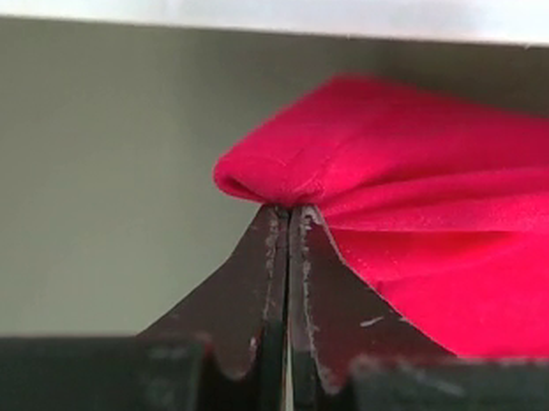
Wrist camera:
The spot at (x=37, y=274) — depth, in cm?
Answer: 28.6cm.
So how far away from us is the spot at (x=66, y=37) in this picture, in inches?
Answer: 10.4in.
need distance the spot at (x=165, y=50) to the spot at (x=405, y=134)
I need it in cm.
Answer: 10.7cm.
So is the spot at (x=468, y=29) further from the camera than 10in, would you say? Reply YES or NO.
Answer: NO.
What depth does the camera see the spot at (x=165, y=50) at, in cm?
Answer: 26.1cm.
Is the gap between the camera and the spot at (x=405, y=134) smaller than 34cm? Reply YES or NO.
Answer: YES.
